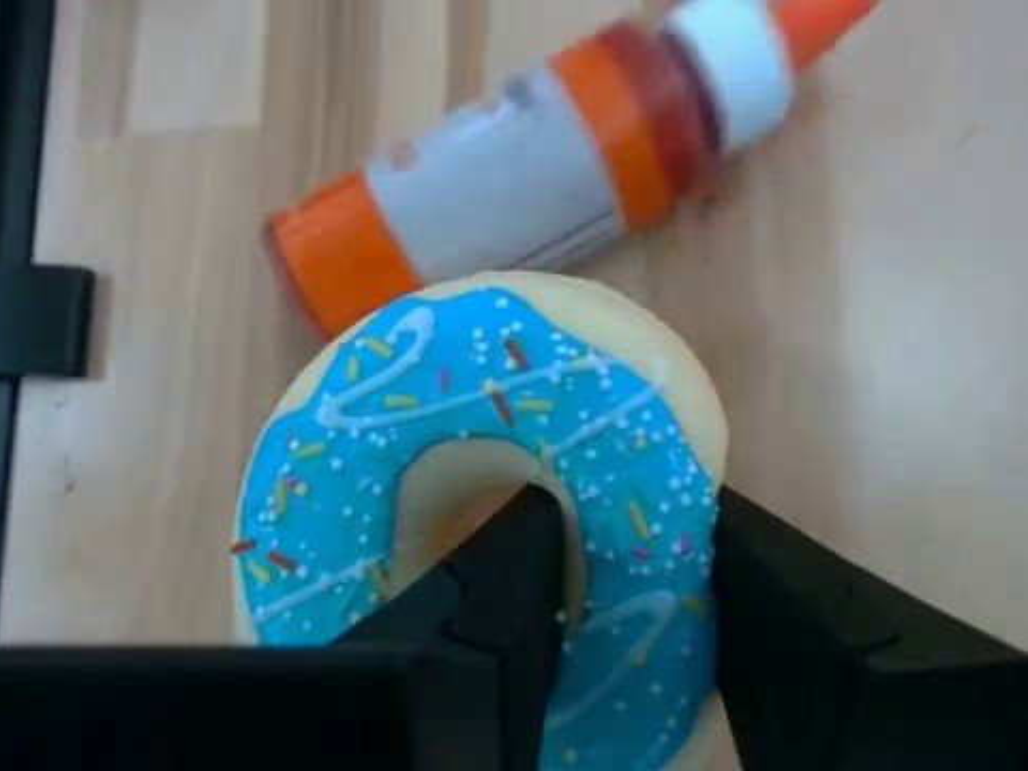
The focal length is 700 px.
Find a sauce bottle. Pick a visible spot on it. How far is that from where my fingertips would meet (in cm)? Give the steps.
Where the fingertips would meet: at (628, 507), depth ≈ 10.9 cm
Sauce bottle: at (557, 163), depth ≈ 11.6 cm
Forward = object depth - fingertip depth = 11.6 - 10.9 = 0.7 cm
Right of the fingertips ≈ -1.1 cm
Down from the fingertips ≈ -5.6 cm
Total distance = √(forward² + right² + down²) = √(0.7² + (-1.1)² + (-5.6)²) = 5.7 cm
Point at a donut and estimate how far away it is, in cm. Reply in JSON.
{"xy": [510, 382], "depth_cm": 8.5}
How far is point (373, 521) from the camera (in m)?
0.088
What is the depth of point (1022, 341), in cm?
13.4
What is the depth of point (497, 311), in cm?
8.7
